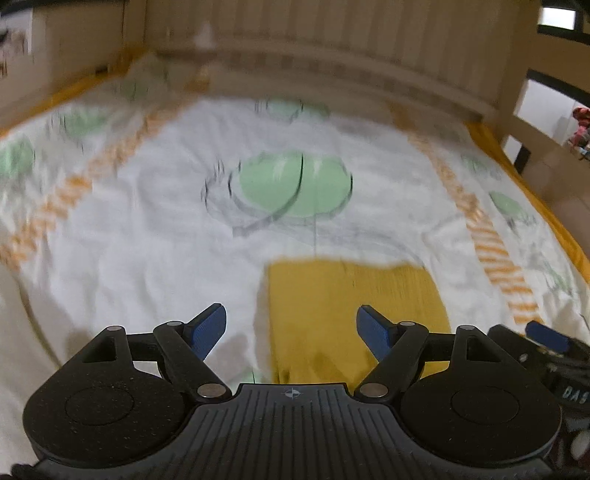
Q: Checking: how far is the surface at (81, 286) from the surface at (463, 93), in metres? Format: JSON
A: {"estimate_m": 1.405}
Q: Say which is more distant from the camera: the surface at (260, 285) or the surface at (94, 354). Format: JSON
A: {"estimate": "surface at (260, 285)"}
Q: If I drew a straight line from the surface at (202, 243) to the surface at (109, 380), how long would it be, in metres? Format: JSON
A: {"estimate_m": 0.285}
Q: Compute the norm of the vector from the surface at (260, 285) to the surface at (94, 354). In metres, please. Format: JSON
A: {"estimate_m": 0.231}
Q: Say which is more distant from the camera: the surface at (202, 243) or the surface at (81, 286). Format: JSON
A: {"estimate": "surface at (202, 243)"}
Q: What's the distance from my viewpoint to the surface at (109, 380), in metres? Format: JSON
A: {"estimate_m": 0.056}
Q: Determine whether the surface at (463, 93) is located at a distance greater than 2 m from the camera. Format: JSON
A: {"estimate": false}
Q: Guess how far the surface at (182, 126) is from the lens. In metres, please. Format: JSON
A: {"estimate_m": 0.590}
